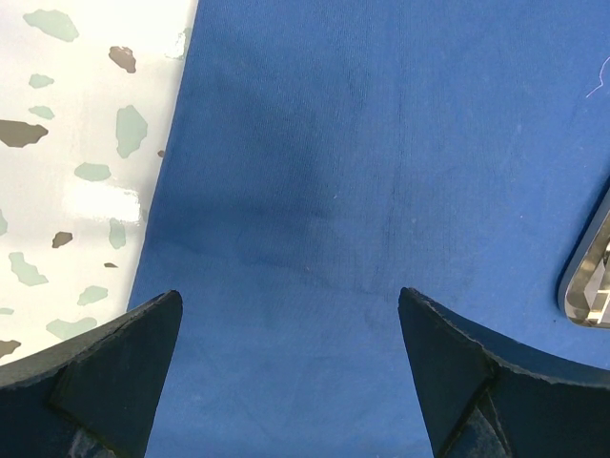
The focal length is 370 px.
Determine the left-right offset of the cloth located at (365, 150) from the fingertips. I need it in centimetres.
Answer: 3.5 centimetres right
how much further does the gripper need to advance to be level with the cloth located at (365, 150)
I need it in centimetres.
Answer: roughly 7.0 centimetres
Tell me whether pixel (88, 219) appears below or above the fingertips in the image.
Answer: above
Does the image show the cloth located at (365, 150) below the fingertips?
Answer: no
